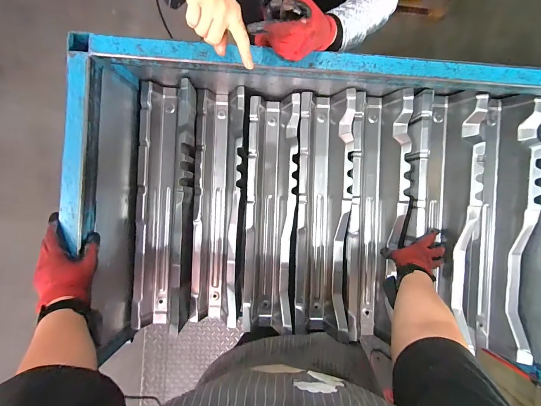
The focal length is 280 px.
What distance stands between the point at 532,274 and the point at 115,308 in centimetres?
94.1

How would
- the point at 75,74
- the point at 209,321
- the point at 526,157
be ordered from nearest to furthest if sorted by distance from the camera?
the point at 75,74, the point at 526,157, the point at 209,321

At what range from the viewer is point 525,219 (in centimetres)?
60.5

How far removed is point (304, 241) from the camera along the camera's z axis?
710 mm

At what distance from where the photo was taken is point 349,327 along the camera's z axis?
0.677 m

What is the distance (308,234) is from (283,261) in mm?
95

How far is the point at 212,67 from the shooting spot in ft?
1.819

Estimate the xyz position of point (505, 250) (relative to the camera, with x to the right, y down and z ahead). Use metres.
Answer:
(0.562, 0.115, 0.635)

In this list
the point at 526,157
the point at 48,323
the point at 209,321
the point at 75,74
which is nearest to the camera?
the point at 48,323

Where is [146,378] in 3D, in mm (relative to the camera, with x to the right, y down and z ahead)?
(-555, 792, 1343)

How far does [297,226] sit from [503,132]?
54.5 centimetres

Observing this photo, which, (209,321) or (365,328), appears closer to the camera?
(365,328)

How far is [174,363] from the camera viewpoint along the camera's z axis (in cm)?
133.0

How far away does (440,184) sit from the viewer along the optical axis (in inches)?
26.20

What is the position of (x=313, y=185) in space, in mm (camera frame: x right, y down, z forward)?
(114, -45, 732)

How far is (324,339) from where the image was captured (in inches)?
26.10

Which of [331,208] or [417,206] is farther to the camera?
[331,208]

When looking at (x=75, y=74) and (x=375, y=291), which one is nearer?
(x=75, y=74)

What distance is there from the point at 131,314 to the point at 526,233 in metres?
0.953

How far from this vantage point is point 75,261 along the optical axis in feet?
1.782

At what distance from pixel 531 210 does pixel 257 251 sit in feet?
2.141

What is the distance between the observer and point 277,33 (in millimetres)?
450

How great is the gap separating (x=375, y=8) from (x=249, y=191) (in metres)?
0.493
